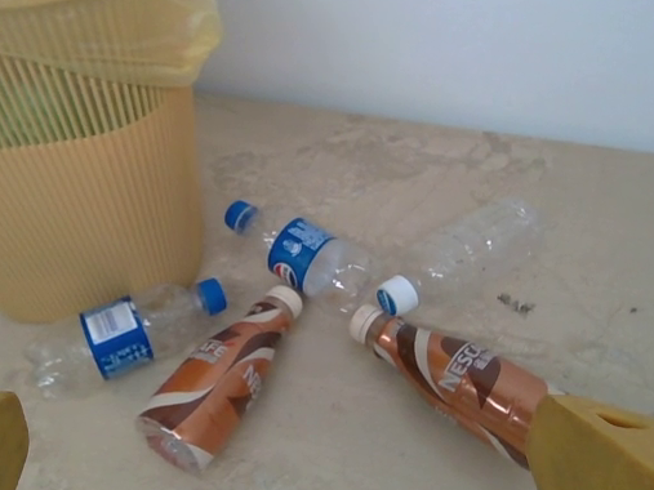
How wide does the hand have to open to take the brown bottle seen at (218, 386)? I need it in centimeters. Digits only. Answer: 5.5
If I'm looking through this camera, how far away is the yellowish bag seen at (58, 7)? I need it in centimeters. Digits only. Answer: 24.3
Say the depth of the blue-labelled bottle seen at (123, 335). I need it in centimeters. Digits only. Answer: 38.2
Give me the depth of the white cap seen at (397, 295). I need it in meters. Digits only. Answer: 0.410
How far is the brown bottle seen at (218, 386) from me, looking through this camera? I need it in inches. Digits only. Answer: 13.6
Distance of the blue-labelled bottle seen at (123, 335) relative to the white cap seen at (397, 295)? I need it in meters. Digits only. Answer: 0.217
